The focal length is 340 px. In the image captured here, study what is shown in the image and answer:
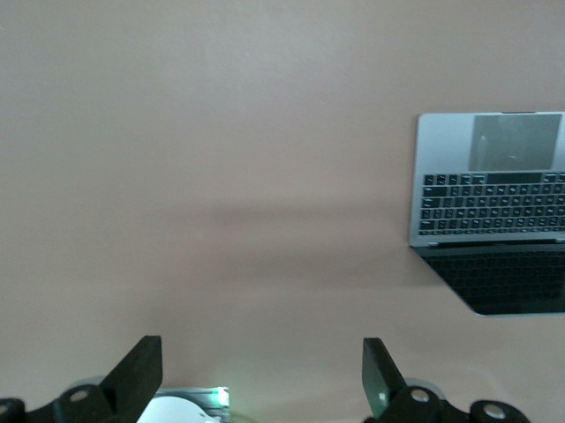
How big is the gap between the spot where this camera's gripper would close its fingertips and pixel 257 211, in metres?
0.380

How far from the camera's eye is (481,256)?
1.731ft

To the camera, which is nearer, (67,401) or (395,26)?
(67,401)

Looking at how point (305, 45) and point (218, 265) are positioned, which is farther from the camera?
point (218, 265)

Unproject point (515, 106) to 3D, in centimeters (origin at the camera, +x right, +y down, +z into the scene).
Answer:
(34.6, -16.4, 50.9)

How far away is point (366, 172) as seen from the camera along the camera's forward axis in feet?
1.730

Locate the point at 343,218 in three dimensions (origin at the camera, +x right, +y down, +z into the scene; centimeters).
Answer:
(9.3, 0.4, 54.6)

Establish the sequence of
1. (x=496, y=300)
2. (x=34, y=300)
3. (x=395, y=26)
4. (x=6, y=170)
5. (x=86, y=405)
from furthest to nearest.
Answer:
(x=34, y=300) → (x=6, y=170) → (x=395, y=26) → (x=496, y=300) → (x=86, y=405)

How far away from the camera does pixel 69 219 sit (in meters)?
0.528

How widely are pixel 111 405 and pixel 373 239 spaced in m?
0.492

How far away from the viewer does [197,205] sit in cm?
53.0

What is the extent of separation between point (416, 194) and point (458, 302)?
0.722 feet

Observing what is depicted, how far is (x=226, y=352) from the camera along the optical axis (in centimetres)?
60.4

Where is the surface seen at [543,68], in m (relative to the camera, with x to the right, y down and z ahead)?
(0.378, -0.216, 0.497)

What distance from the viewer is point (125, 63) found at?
0.472m

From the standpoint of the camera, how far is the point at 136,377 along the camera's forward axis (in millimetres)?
124

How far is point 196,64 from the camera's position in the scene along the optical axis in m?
0.476

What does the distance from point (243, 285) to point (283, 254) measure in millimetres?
88

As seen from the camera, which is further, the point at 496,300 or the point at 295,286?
the point at 295,286

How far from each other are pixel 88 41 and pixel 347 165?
1.317 feet

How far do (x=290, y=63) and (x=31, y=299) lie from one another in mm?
562

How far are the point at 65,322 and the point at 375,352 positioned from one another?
24.29 inches

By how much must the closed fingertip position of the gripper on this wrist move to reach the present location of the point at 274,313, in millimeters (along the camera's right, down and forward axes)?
(-9, 106, 422)

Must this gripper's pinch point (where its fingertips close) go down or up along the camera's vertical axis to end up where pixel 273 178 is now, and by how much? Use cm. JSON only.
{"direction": "up", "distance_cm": 11.9}

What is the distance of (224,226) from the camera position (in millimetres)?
542

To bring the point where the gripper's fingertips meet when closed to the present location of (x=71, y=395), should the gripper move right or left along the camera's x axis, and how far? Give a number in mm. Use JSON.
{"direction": "left", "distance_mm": 55}

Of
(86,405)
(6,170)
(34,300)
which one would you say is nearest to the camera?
(86,405)
